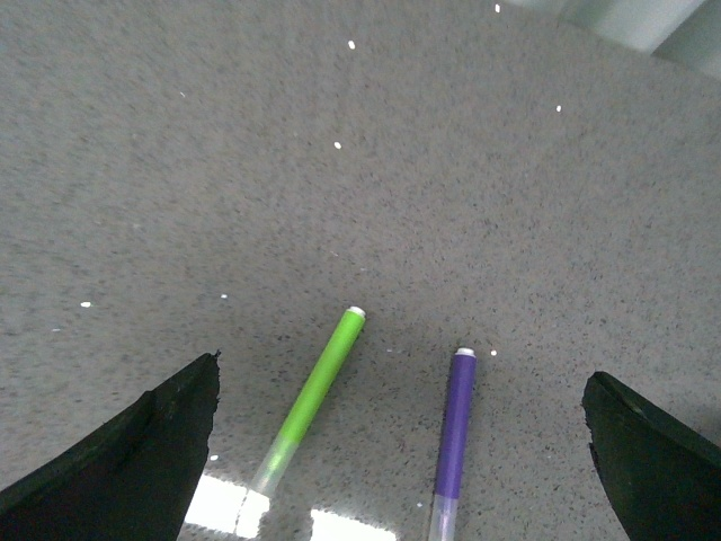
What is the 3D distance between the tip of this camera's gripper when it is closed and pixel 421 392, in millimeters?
222

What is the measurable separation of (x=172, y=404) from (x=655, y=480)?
86 mm

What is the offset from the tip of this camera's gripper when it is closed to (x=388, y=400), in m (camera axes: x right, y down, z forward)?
(0.010, 0.063, 0.206)

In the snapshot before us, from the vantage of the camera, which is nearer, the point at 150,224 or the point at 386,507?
the point at 386,507

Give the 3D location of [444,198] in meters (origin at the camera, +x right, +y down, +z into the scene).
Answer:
(0.069, -0.064, 0.370)

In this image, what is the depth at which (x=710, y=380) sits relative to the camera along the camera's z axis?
0.350m

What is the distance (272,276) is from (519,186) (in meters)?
0.224

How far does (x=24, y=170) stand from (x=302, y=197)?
202 mm

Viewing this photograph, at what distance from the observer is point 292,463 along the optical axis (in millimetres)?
284

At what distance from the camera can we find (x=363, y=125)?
383 millimetres

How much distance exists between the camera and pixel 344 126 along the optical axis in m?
0.380

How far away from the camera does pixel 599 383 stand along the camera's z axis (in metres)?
0.094

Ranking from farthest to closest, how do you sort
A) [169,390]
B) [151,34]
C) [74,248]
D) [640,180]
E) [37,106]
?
[640,180]
[151,34]
[37,106]
[74,248]
[169,390]

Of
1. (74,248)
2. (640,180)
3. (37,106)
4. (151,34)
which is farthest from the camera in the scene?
(640,180)

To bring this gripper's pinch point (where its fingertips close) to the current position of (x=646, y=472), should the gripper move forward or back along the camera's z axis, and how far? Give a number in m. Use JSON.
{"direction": "back", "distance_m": 0.022}

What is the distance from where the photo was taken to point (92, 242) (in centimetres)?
31.4

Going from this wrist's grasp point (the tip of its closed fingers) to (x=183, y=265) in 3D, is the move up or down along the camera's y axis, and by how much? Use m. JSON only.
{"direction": "up", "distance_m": 0.030}

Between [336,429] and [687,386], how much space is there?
27.5cm

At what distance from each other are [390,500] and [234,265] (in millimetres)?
190

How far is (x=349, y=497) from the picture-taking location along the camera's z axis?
0.283 meters

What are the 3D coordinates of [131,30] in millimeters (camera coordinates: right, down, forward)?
(-196, -211, 382)

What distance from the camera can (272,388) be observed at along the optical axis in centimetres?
29.9

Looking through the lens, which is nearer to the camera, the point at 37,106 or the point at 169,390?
the point at 169,390

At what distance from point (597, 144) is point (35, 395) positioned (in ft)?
1.599

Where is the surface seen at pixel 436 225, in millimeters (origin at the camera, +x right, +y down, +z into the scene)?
(61, -41, 360)

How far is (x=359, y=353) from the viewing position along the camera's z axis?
316mm

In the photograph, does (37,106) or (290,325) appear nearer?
(290,325)
